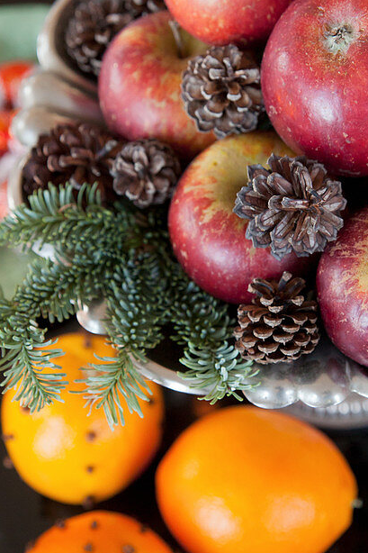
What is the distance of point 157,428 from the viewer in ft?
1.78

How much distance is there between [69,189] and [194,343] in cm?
12

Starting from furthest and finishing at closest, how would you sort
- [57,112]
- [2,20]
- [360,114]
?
[2,20] → [57,112] → [360,114]

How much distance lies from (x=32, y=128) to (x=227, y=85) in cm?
16

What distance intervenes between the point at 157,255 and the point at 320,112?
0.14 m

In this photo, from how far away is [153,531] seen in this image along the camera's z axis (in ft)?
1.65

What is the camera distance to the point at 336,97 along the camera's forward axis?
38 cm

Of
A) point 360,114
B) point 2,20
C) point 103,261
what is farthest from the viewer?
point 2,20

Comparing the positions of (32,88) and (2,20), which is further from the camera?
(2,20)

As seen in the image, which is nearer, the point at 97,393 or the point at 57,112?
the point at 97,393

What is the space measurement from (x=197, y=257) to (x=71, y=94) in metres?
0.19

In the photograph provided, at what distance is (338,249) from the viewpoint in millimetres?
392

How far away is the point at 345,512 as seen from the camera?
1.60ft

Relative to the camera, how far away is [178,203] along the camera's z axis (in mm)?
434

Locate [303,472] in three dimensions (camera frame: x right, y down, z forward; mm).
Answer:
(74, 121, 472)

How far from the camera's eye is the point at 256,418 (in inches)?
19.8

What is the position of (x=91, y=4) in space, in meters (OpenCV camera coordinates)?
(-0.07, -0.20, 0.56)

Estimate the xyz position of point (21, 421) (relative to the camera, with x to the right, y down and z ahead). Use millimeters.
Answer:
(-107, 95, 512)

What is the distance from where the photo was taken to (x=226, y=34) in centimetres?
44

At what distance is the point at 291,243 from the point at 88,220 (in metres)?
0.13

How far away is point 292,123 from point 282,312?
100mm

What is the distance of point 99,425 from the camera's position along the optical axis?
492mm
